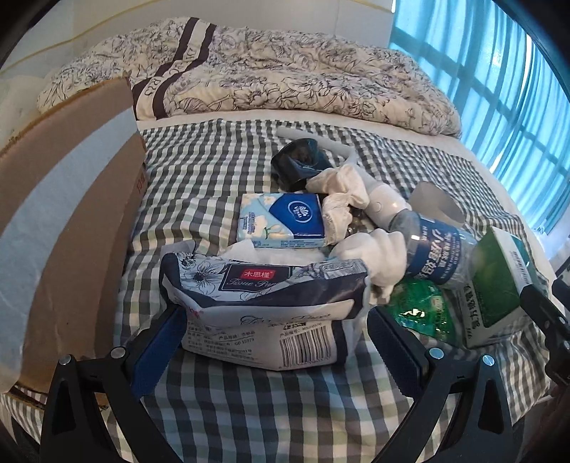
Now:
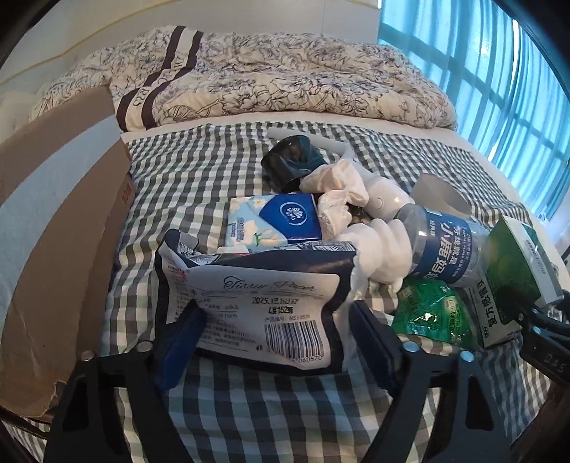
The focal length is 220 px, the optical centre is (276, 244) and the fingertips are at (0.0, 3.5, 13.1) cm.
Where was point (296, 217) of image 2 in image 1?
[302, 215]
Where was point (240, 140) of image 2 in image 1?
[250, 137]
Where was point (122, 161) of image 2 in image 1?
[138, 151]
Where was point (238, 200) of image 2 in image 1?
[249, 196]
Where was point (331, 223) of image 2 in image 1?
[334, 222]
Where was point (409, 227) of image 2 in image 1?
[404, 231]
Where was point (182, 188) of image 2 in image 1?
[194, 180]
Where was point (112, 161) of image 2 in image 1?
[130, 153]
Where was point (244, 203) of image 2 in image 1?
[255, 199]
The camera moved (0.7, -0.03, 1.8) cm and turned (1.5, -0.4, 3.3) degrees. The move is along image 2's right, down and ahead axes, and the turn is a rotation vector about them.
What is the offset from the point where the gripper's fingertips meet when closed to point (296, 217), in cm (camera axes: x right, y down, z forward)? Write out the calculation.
In image 1: (302, 215)
Lens distortion: small
With the camera's turn undone = (302, 215) rotated by (-1.5, 0.4, -3.3) degrees = (302, 219)
Shift in x = 302 - 296 = 6 px, too small to triangulate
Depth by eye ≈ 17.1 cm
Right of the camera = (x - centre x) · depth / focal length = (296 - 276) · 17.1 / 220 = 1.6 cm
Down from the camera = (y - centre y) · depth / focal length = (217 - 244) · 17.1 / 220 = -2.1 cm
Offset = (right, down, depth) - fingertips = (1.6, -2.1, 17.1) - (0.0, 3.5, 13.1) = (1.6, -5.6, 4.0) cm
Between the fingers? no
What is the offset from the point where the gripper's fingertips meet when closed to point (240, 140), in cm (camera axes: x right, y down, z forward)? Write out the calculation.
In image 1: (250, 137)
Lens distortion: small
With the camera's turn undone = (250, 137) rotated by (-1.5, 0.4, -3.3) degrees = (246, 146)
Shift in x = 246 - 240 = 6 px, too small to triangulate
Depth by eye ≈ 30.8 cm
Right of the camera ≈ -5.5 cm
Down from the camera ≈ -16.0 cm
Offset = (right, down, depth) - fingertips = (-5.5, -16.0, 30.8) - (0.0, 3.5, 13.1) = (-5.5, -19.5, 17.7) cm
Between the fingers? no
